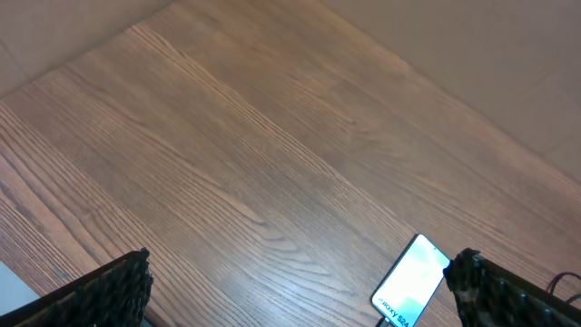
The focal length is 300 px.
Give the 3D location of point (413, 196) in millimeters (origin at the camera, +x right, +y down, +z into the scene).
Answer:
(234, 62, 565)

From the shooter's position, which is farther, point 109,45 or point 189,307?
point 109,45

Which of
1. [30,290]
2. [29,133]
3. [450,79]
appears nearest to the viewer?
[30,290]

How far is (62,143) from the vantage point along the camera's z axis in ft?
1.53

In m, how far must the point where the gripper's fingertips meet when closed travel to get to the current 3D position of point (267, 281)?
0.38

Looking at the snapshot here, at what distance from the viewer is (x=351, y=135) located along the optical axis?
0.59m

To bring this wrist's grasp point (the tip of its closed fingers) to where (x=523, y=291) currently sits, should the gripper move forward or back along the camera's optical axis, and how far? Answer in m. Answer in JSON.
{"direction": "back", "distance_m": 0.029}

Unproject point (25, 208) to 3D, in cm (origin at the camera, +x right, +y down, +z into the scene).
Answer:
(-38.1, 6.4, 41.9)

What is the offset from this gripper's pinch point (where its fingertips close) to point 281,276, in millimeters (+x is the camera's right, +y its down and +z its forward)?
(-14, 140, 359)

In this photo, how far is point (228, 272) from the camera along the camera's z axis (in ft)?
1.44

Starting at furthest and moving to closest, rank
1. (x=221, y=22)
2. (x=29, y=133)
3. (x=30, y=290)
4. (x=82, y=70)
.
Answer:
(x=221, y=22) > (x=82, y=70) > (x=29, y=133) > (x=30, y=290)

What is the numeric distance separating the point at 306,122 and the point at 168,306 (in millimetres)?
387

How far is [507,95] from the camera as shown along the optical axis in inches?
25.39

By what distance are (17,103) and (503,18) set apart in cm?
87.6

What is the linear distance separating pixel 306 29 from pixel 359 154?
1.105 ft

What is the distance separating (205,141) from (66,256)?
0.26m

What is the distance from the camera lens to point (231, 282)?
43.6cm

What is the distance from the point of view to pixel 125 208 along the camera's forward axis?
1.466ft

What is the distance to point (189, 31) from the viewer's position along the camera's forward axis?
0.62 meters

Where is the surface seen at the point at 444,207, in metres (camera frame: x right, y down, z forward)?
(0.297, 0.084, 0.570)

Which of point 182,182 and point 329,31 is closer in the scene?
point 182,182

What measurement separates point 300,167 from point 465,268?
0.46 meters

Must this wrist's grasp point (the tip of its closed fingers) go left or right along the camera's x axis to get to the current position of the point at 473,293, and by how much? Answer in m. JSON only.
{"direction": "right", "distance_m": 0.052}

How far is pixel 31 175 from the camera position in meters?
0.44

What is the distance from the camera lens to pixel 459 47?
2.088ft

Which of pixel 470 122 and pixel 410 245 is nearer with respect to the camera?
pixel 410 245

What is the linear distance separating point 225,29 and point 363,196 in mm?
459
